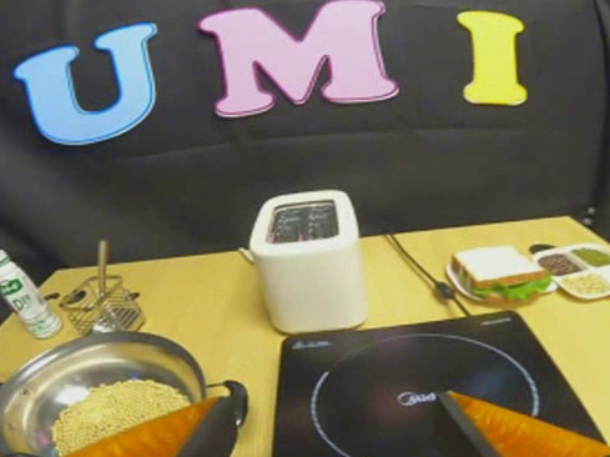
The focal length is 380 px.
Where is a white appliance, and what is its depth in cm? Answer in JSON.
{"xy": [303, 234], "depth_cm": 43.2}
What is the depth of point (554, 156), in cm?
81.2
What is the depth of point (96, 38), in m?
0.521
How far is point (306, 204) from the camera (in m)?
0.533
